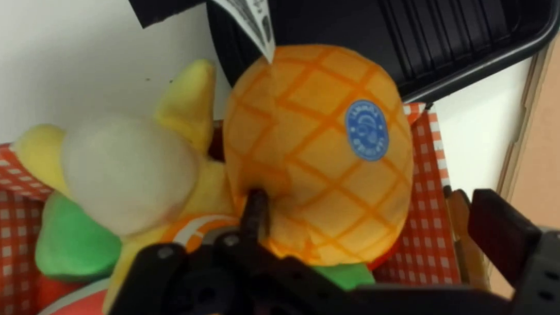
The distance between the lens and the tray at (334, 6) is 10.8 inches.
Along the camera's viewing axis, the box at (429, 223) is 8.7 inches out.
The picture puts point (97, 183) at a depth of 6.1 inches.
